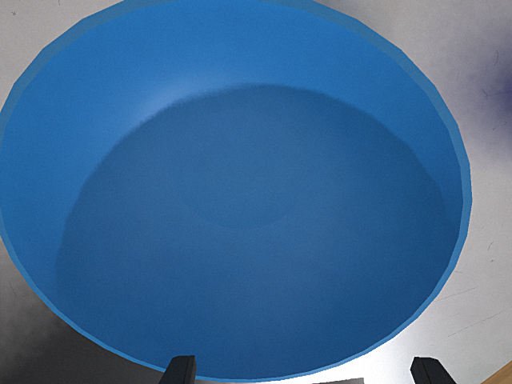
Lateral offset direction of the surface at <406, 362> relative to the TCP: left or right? right
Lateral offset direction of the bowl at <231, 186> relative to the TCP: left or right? left
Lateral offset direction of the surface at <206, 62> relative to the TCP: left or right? left
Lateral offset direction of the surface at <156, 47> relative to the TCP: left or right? left
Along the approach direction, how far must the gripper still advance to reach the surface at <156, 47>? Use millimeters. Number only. 79
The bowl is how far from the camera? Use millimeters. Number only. 193
